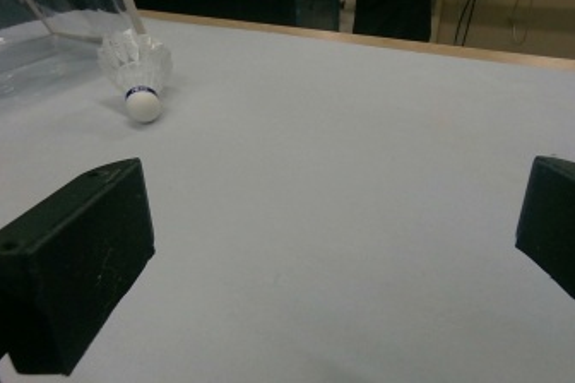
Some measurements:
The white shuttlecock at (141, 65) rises 5 centimeters from the work surface.
